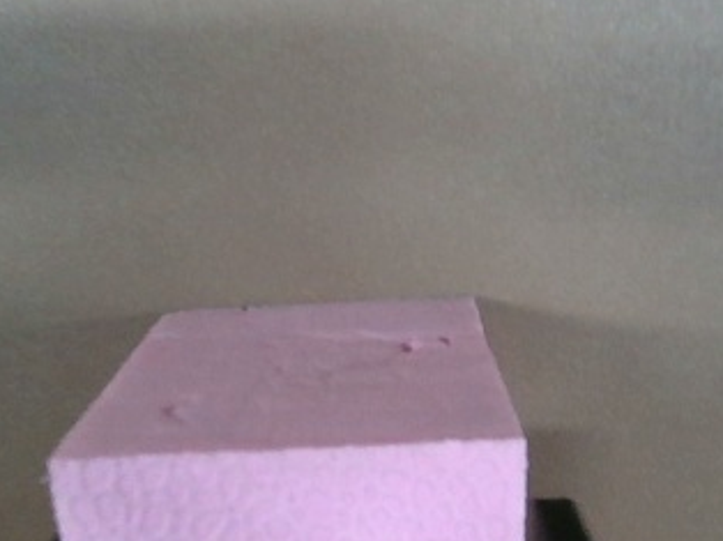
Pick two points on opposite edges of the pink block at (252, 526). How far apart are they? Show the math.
Actual size ≈ 6.0 cm
Endpoints: (58, 526), (523, 526)
Apparent size = 523 − 58 = 465 px
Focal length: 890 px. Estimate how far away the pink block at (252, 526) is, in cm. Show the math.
Distance = focal length × actual size ÷ apparent size = 890 × 6.0 ÷ 465 = 11.5 cm
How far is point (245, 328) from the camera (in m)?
0.16
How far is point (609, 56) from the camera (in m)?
0.16
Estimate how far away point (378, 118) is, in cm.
16.2
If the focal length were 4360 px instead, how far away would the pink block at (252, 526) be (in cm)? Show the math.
Distance = focal length × actual size ÷ apparent size = 4360 × 6.0 ÷ 465 = 56.3 cm
